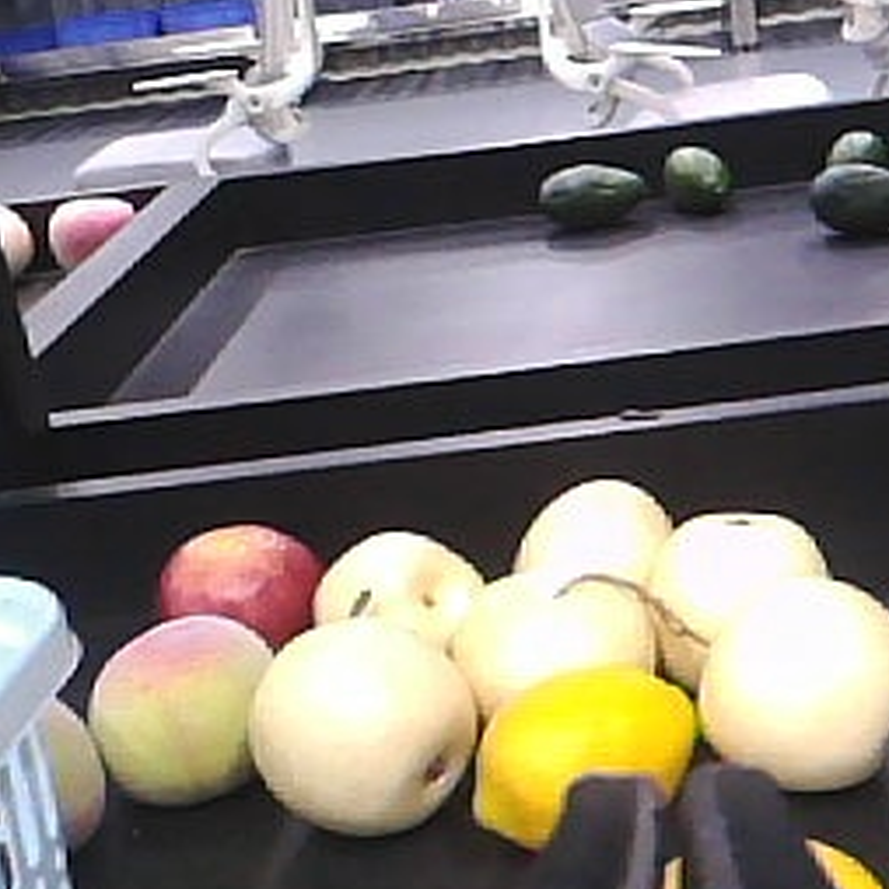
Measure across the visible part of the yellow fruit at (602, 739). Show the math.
Physical span: about 8.7 cm
Edges: (477, 789), (692, 704)
Apparent span = sqrt((692 - 477)^2 + (789 - 704)^2) = 231 px
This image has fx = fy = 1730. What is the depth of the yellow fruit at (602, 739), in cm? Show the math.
Depth = focal length * physical span / apparent span = 1730 * 8.7 / 231 = 65.2 cm
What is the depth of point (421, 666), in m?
0.667
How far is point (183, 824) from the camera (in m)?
0.701
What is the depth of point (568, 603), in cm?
70.0
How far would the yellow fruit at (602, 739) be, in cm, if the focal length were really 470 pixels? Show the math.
Depth = focal length * physical span / apparent span = 470 * 8.7 / 231 = 17.7 cm
